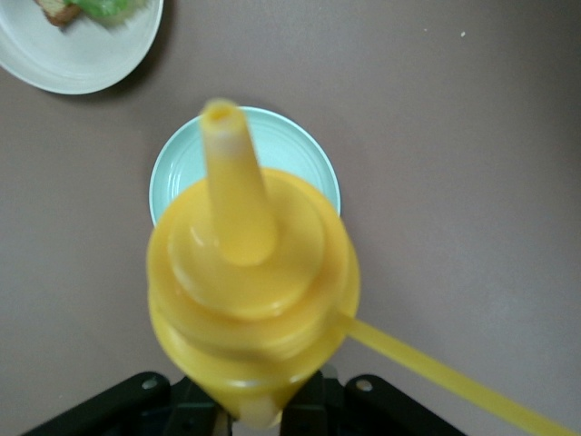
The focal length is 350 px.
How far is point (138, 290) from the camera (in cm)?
42.6
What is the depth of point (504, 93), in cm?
34.2
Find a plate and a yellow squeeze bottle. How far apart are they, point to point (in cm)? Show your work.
Plate: pixel (285, 147), depth ≈ 36.1 cm
Yellow squeeze bottle: pixel (252, 270), depth ≈ 9.8 cm
Difference across the image ≈ 8.8 cm
Depth difference = 36.1 − 9.8 = 26.3 cm
Distance = √(difference across the image² + depth difference²) = √(8.8² + 26.3²) = 27.7 cm
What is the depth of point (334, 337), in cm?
11.3
